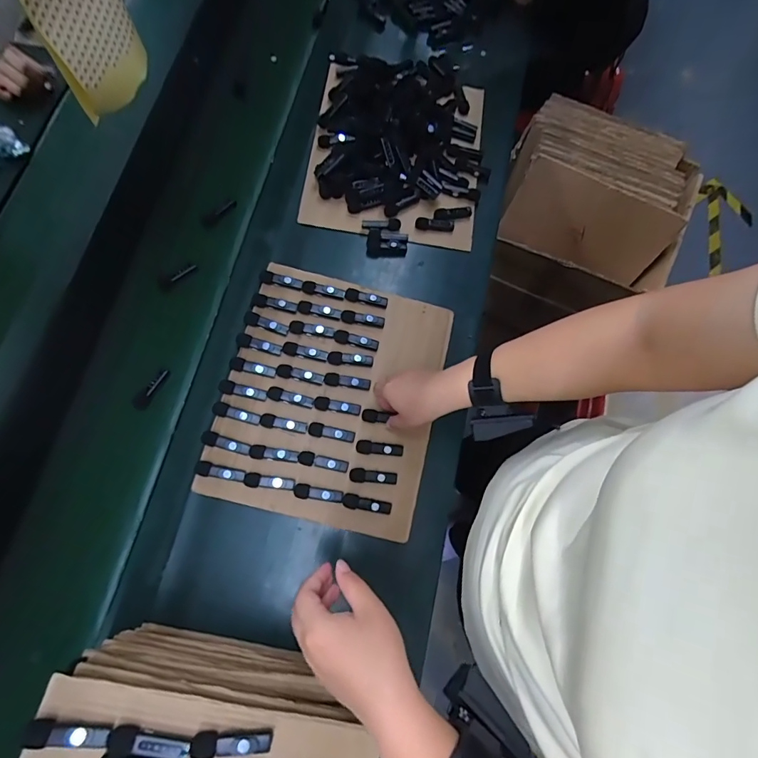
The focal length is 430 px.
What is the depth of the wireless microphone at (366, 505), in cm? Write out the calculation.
Edges: (341, 500), (391, 508)
Real span across the line of sight: about 6.8 cm
Span in the image = sqrt((391 - 341)^2 + (508 - 500)^2) = 51 px
Distance from the camera = focal length * real span / span in the image = 430 * 6.8 / 51 = 57.3 cm
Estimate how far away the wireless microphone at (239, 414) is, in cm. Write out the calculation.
Edges: (212, 407), (260, 419)
Real span across the line of sight: about 6.8 cm
Span in the image = sqrt((260 - 212)^2 + (419 - 407)^2) = 49 px
Distance from the camera = focal length * real span / span in the image = 430 * 6.8 / 49 = 59.7 cm
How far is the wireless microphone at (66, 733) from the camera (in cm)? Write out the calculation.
Edges: (24, 733), (109, 733)
Real span across the line of sight: about 7.1 cm
Span in the image = 109 - 24 = 85 px
Distance from the camera = focal length * real span / span in the image = 430 * 7.1 / 85 = 35.9 cm
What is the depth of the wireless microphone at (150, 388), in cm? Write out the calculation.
Edges: (169, 370), (135, 408)
Real span across the line of sight: about 7.4 cm
Span in the image = sqrt((169 - 135)^2 + (408 - 370)^2) = 51 px
Distance from the camera = focal length * real span / span in the image = 430 * 7.4 / 51 = 62.4 cm
